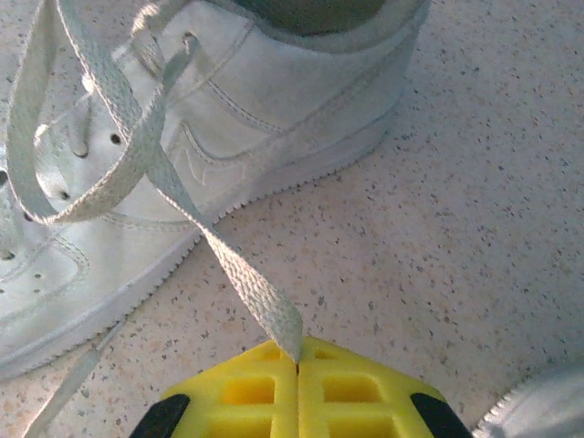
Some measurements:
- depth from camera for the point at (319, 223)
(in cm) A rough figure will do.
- ~20 centimeters
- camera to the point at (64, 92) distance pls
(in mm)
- ~223 millimeters
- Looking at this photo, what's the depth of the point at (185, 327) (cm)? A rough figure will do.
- ~18 centimeters
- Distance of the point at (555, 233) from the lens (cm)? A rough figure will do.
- ~21 centimeters
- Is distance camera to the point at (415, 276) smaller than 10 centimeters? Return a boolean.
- false
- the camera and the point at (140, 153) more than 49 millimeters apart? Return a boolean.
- true
